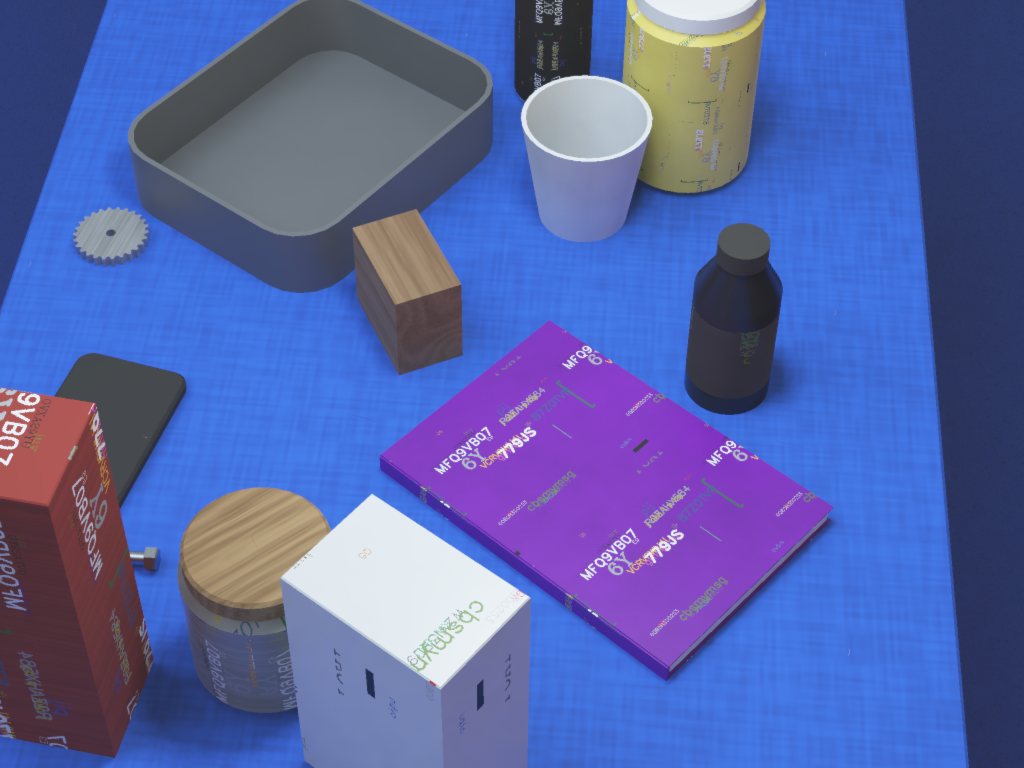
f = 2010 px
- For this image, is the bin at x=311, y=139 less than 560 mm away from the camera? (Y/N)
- N
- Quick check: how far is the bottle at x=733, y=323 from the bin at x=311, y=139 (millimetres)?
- approx. 370 mm
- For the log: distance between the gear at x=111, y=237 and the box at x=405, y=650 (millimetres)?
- approx. 501 mm
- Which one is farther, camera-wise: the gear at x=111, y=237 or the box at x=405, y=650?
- the gear
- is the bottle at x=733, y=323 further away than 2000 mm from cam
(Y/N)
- N
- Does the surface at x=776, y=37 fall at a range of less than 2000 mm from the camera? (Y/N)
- Y
